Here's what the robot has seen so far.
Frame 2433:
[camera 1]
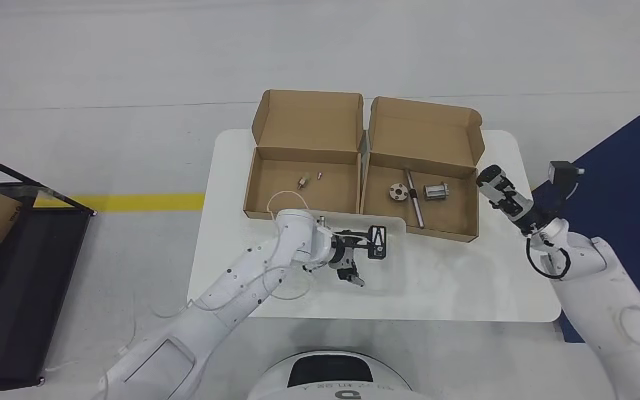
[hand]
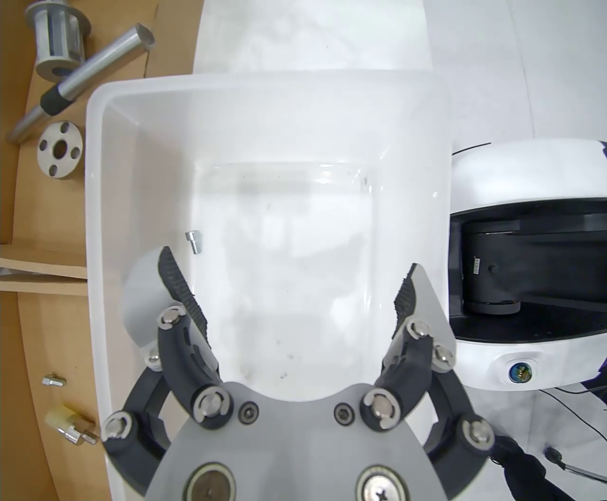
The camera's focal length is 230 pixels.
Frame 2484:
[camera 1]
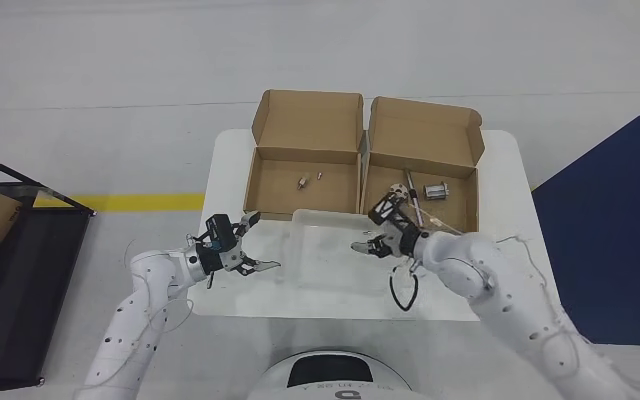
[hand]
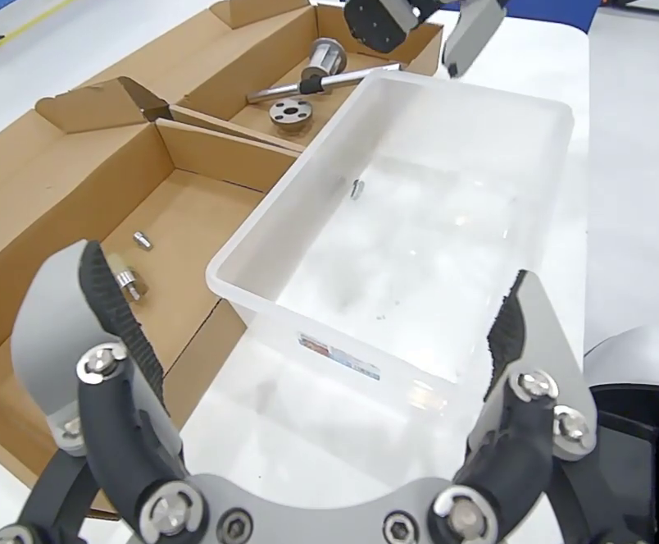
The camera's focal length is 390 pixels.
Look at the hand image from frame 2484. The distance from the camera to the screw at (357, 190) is 43.3 centimeters.
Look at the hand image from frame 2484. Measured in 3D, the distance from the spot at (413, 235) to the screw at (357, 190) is 8.6 centimeters.
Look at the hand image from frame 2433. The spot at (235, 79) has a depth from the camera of 12.5 centimeters.
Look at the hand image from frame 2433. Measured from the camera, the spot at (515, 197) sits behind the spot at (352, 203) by 23.4 centimeters.
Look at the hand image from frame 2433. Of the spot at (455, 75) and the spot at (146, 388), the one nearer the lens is the spot at (146, 388).
